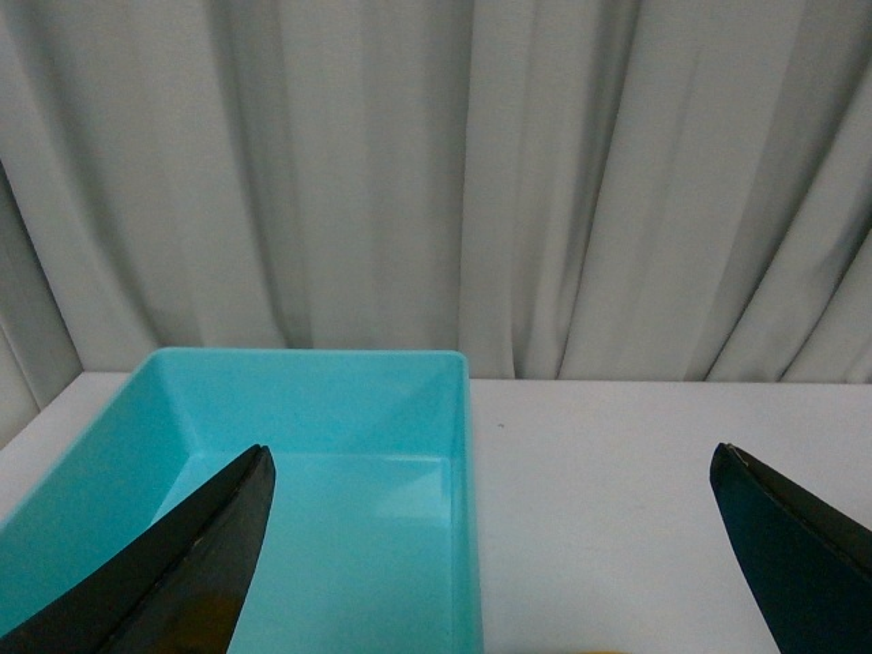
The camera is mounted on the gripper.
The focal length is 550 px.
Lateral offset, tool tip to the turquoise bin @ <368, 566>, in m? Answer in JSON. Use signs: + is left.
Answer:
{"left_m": 0.054}
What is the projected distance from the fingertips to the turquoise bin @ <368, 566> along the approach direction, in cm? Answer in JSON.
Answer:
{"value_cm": 16.2}
